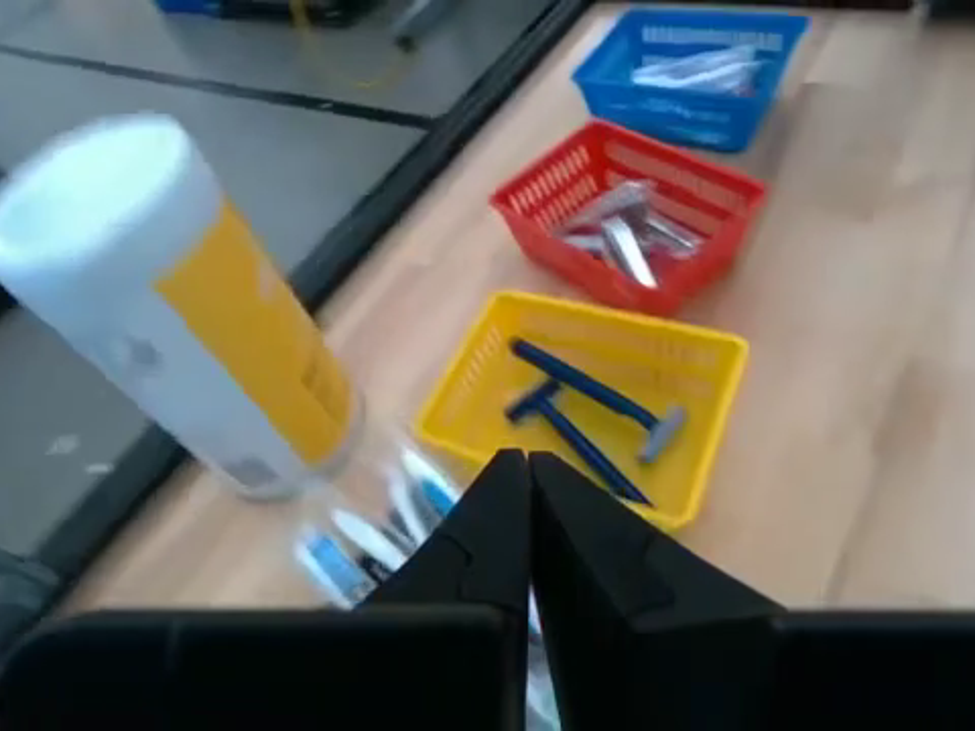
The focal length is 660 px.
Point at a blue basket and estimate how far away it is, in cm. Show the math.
Position in the image: (709, 120)
Edge pixels: (573, 77), (778, 83)
Size in the image = sqrt((778 - 573)^2 + (83 - 77)^2) = 205 px
Real size ≈ 15.7 cm
Depth = focal length * real size / size in the image = 660 * 15.7 / 205 = 50.5 cm
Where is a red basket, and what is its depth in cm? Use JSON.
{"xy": [709, 195], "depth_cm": 44.2}
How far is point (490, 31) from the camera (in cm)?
252.6
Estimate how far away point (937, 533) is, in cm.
32.3
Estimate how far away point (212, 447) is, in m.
0.373
